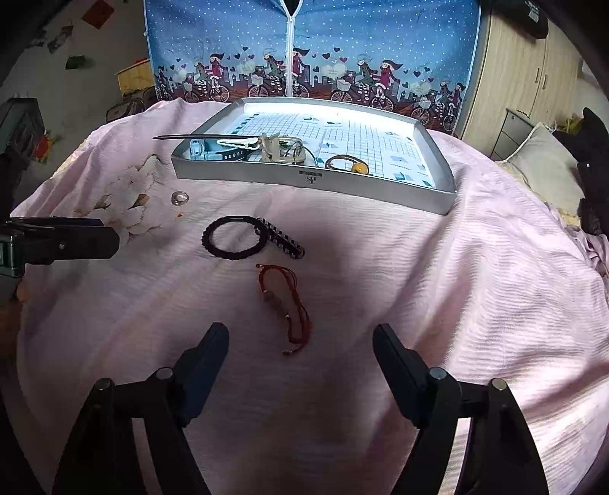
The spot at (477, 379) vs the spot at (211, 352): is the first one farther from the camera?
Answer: Yep
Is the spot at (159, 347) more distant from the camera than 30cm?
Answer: Nope
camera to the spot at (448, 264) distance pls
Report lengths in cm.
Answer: Approximately 18.4cm
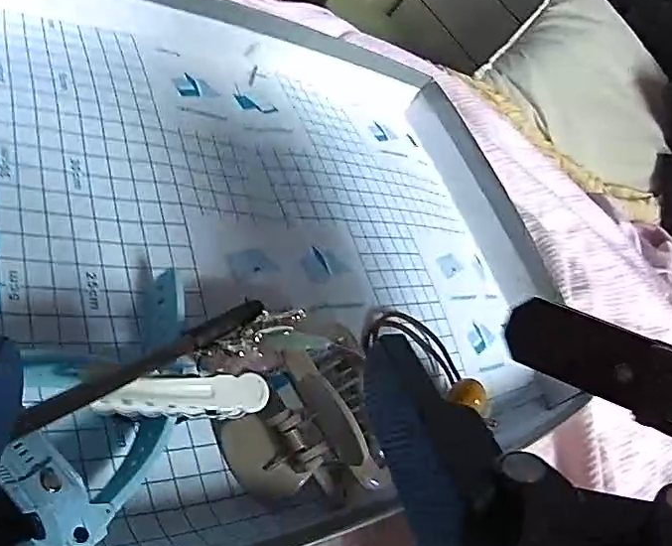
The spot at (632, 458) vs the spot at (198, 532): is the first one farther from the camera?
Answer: Yep
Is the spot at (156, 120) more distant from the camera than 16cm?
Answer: Yep
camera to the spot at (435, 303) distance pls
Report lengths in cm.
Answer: Approximately 32.7cm
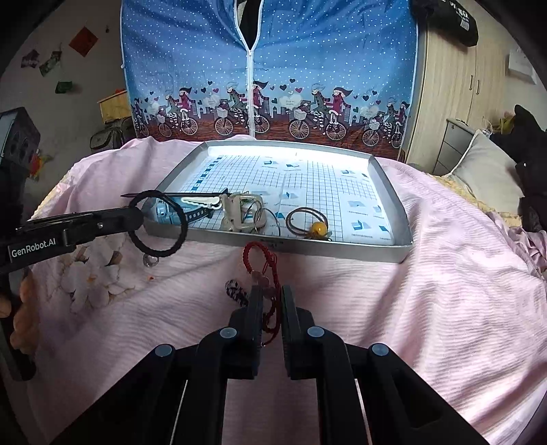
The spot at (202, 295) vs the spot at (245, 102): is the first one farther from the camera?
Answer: Nope
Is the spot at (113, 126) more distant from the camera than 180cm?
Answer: Nope
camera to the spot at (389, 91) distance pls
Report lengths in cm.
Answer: Approximately 66.9cm
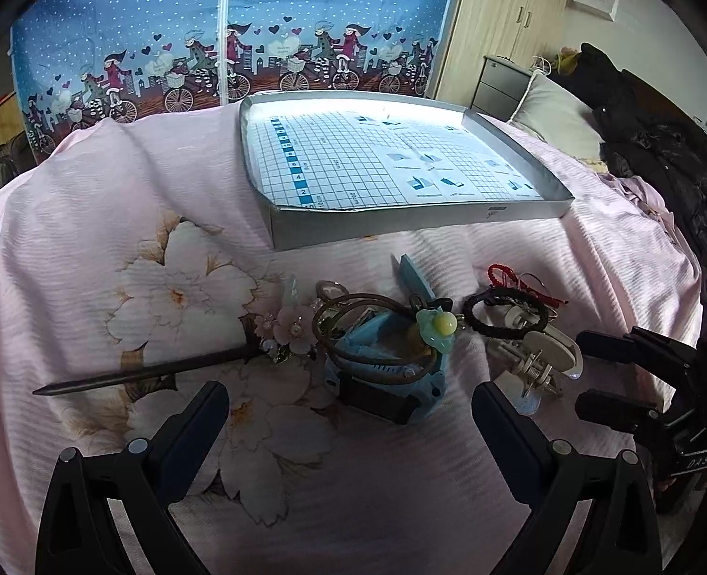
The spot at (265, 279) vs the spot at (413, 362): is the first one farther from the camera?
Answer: Yep
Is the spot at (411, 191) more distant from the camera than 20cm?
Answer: Yep
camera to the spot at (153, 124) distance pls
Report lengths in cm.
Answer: Approximately 28.1cm
